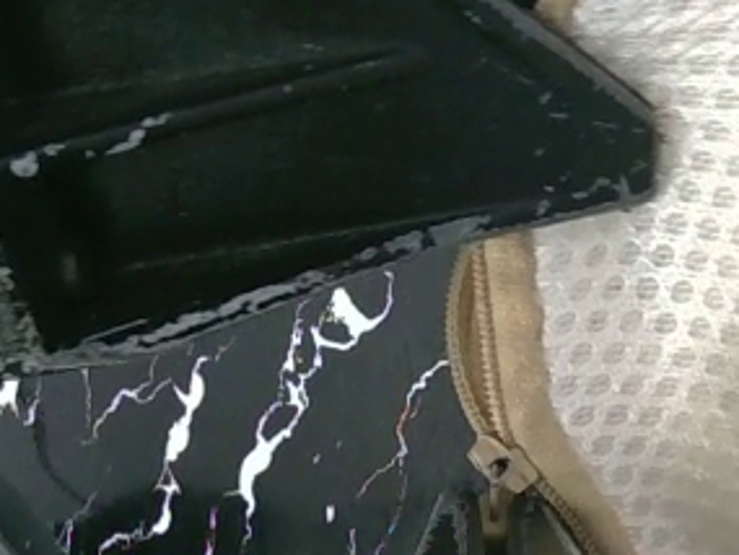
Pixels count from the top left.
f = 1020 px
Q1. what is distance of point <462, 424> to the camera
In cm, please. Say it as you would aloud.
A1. twenty-four centimetres

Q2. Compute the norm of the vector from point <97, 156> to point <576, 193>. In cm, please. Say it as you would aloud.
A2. five centimetres

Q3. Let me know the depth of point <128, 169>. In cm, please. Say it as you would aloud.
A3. eleven centimetres

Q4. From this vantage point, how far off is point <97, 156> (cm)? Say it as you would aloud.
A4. eleven centimetres

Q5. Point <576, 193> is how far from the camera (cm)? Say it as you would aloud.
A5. twelve centimetres

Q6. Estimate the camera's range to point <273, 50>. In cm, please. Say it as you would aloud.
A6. eleven centimetres

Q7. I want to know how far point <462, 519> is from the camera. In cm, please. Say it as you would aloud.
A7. thirteen centimetres

